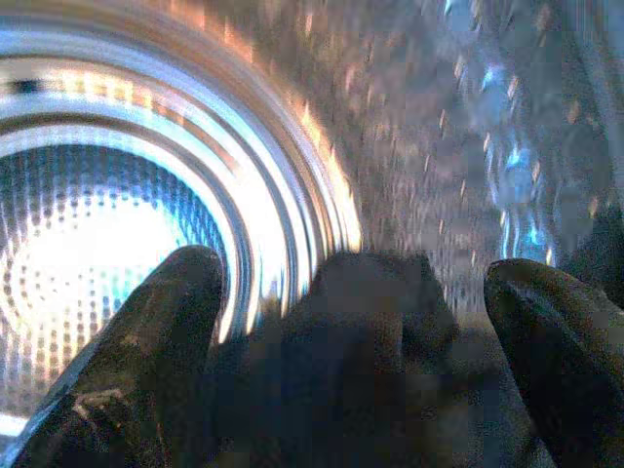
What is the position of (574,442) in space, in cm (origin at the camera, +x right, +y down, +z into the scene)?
(4.5, 3.6, 6.8)

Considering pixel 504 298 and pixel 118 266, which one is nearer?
pixel 504 298

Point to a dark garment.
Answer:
(370, 390)

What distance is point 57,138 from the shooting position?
415 millimetres

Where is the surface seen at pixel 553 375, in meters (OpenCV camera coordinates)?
(0.043, 0.026, 0.072)

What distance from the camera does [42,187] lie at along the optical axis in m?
0.410

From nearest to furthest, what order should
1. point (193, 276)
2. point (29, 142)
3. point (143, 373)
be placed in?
point (143, 373), point (193, 276), point (29, 142)

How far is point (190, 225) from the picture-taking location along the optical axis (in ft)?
1.482

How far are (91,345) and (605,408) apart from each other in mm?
82

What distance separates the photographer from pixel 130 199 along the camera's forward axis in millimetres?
429

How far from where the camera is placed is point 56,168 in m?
0.413

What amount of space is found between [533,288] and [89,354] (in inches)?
3.16

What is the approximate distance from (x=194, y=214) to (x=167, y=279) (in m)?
0.393

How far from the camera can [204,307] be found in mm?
83

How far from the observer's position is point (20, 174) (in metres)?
0.405

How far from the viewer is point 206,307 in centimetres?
8.5

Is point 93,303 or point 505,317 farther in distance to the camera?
point 93,303

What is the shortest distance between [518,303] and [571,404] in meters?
0.020
